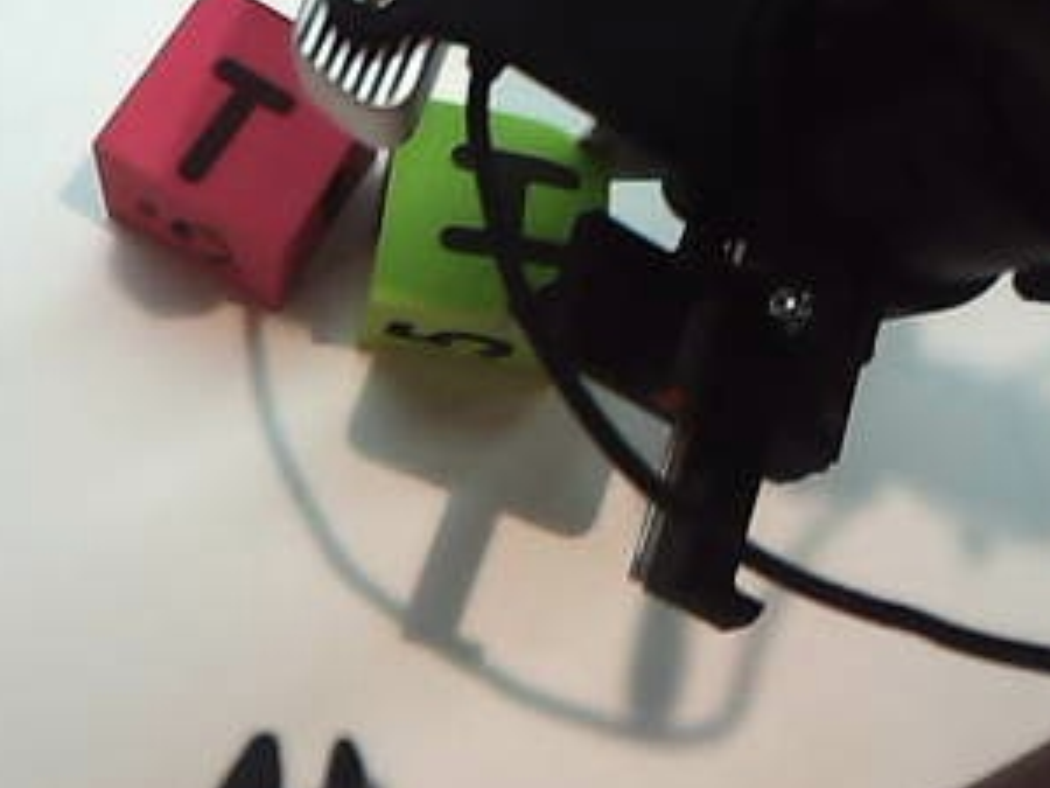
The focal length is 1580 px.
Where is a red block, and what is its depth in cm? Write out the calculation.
Location: (218, 159)
Endpoints: (140, 81), (337, 202)
Apparent size = √((337 - 140)² + (202 - 81)²) = 231 px
Real size ≈ 5.3 cm
Distance from the camera = focal length · real size / apparent size = 1580 · 5.3 / 231 = 36.3 cm
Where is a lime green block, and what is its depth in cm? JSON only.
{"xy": [435, 285], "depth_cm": 35.3}
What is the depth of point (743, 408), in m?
0.263
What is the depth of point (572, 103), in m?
0.257
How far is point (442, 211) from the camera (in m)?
0.360
